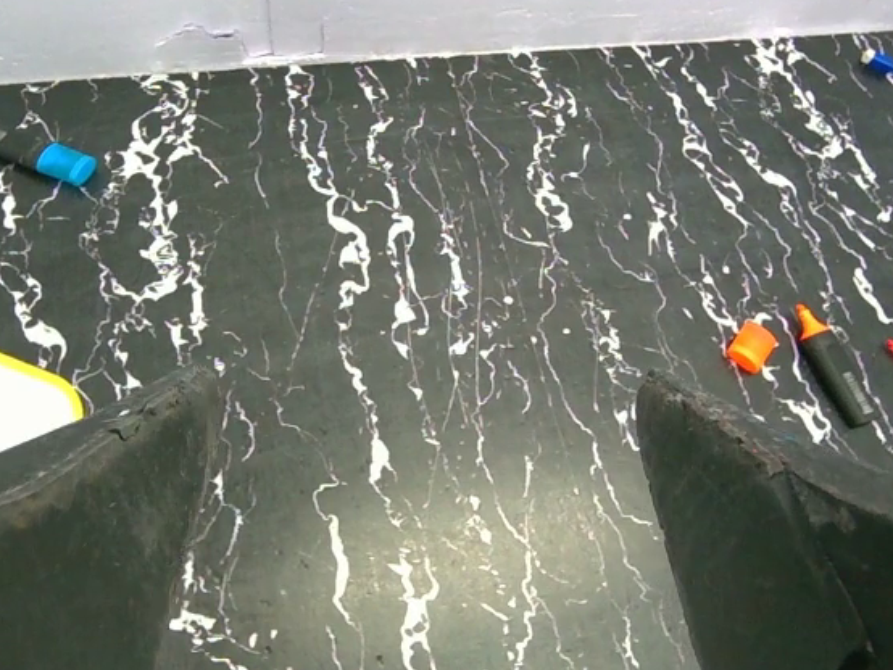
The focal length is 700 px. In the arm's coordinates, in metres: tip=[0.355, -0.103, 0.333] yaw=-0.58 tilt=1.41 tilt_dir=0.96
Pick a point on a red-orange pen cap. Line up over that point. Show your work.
Red-orange pen cap: pixel (750, 348)
Where the gripper would land: (356, 584)
Error right in the image ≈ 0.282 m
Error up in the image ≈ 0.166 m
Image right, in the arm's axes = (cos(yaw), sin(yaw)) = (cos(-0.58), sin(-0.58)) = (0.836, -0.548)
Image up, in the arm's axes = (-sin(yaw), cos(yaw)) = (0.548, 0.836)
Move = error right × image right + error up × image up = 0.282 × (0.836, -0.548) + 0.166 × (0.548, 0.836) = (0.327, -0.016) m
New position = tip + move = (0.355, -0.103) + (0.327, -0.016) = (0.682, -0.119) m
Distance to move = √(0.327² + (-0.016)²) = 0.327 m
Lined up already (within 0.02 m)? 0.327 ≥ 0.02, so no
